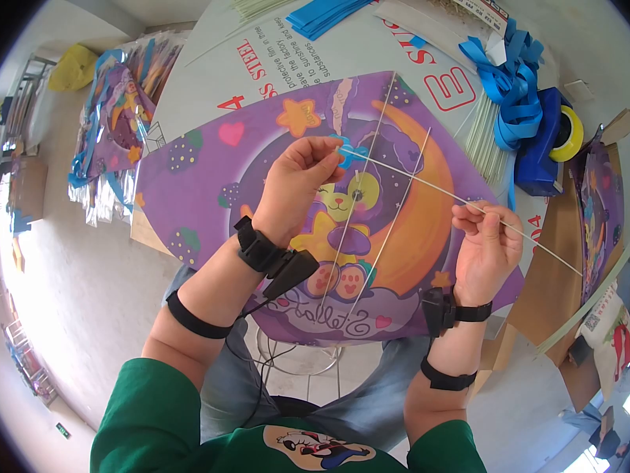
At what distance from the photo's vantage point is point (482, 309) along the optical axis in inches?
9.30

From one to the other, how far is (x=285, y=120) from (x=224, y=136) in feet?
0.32

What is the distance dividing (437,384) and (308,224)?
0.31 m

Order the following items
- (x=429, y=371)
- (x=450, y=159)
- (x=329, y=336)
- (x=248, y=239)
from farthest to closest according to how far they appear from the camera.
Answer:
1. (x=329, y=336)
2. (x=450, y=159)
3. (x=429, y=371)
4. (x=248, y=239)

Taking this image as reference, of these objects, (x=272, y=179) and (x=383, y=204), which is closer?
(x=272, y=179)

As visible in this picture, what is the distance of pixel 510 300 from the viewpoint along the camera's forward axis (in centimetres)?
36.8

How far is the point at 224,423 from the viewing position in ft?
1.07

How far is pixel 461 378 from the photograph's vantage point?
0.25m

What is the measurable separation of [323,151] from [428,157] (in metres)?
0.17

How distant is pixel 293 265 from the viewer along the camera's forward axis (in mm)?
272

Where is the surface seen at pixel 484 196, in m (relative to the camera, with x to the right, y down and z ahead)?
(0.267, -0.066, 0.311)

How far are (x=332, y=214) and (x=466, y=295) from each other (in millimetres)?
215

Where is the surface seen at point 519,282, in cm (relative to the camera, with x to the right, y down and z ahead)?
(42.1, 9.4, 36.0)

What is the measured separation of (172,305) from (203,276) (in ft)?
0.20

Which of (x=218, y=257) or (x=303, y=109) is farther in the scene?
(x=303, y=109)

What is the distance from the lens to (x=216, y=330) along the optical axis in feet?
0.88

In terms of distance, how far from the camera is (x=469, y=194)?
1.055 ft

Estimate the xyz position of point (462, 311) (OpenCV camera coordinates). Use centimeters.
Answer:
(18.4, 9.3, 25.1)

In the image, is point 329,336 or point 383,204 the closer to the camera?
point 383,204

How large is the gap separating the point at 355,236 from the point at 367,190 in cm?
6.9

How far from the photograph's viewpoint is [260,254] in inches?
9.82

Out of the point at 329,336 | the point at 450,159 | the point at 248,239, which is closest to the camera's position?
the point at 248,239

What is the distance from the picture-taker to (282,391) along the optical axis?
96.1 cm
